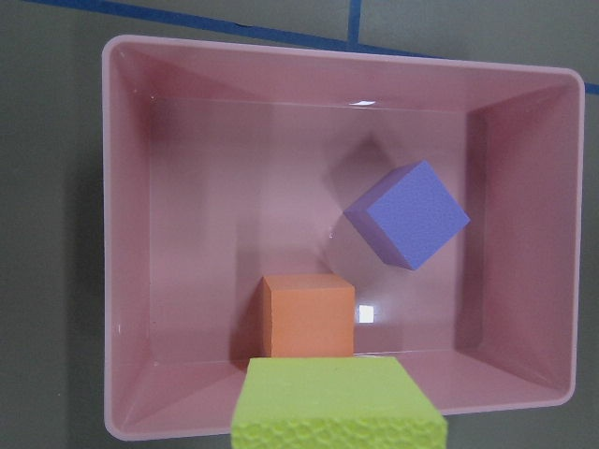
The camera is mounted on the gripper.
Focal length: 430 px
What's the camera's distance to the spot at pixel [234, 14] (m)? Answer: 0.364 m
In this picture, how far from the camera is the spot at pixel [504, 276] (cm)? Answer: 38.7 cm
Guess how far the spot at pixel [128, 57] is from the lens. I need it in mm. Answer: 275 mm
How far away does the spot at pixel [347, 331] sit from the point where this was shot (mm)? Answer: 329 mm
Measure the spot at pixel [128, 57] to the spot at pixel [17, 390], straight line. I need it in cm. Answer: 27.4 cm
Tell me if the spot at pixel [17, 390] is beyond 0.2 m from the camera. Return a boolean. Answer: true
